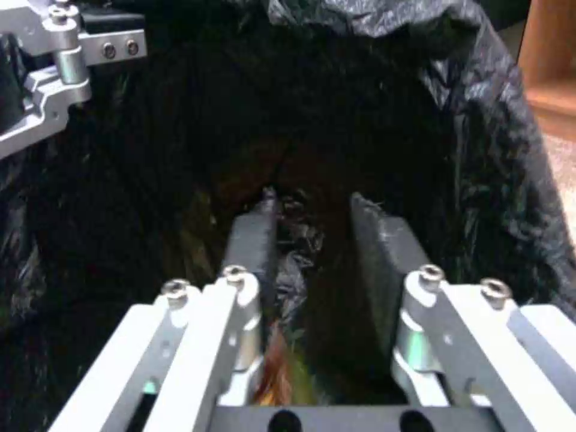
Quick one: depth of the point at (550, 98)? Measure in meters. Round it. Close to 0.84 m.
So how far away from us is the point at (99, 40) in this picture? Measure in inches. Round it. The camera is 5 in from the point at (99, 40).
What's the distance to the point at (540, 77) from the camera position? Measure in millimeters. Roughly 907 mm from the viewpoint.
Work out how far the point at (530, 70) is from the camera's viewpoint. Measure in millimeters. Somewhere near 867 mm.
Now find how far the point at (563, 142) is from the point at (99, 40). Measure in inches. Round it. My estimate is 42 in.
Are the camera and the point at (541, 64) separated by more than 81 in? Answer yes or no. no
